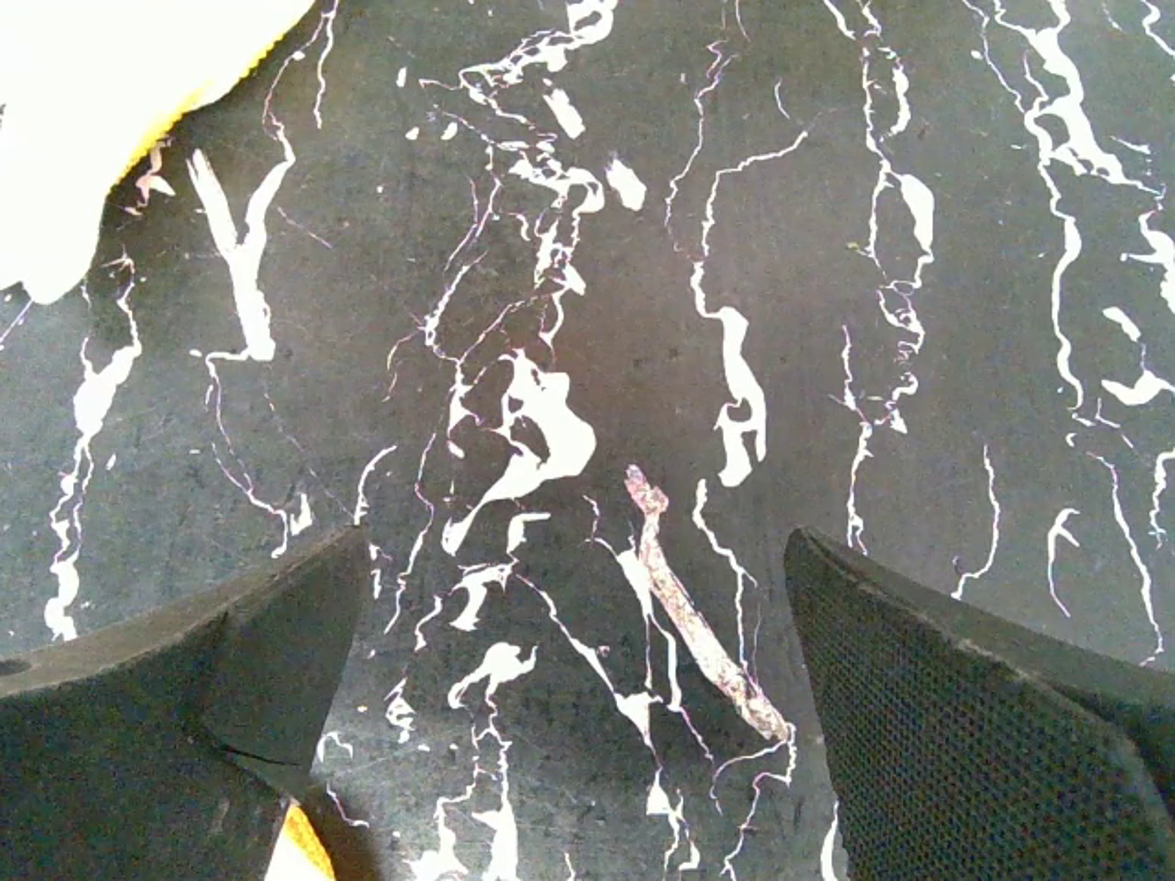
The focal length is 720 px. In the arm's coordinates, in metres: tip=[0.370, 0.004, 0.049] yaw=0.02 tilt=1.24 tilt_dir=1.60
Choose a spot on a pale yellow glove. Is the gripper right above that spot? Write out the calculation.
Pale yellow glove: at (100, 74)
Going straight down, the gripper lands at: (582, 577)
Error right in the picture ≈ -0.141 m
Error up in the picture ≈ 0.143 m
Picture right, in the arm's axes = (cos(yaw), sin(yaw)) = (cos(0.02), sin(0.02)) = (1.000, 0.020)
Picture up, in the arm's axes = (-sin(yaw), cos(yaw)) = (-0.020, 1.000)
Move = error right × picture right + error up × picture up = -0.141 × (1.000, 0.020) + 0.143 × (-0.020, 1.000) = (-0.144, 0.140) m
Goal = tip + move = (0.370, 0.004) + (-0.144, 0.140) = (0.226, 0.144) m
Length of the move = √((-0.144)² + 0.140²) = 0.201 m
Lined up (within 0.02 m)? 0.201 ≥ 0.02, so no
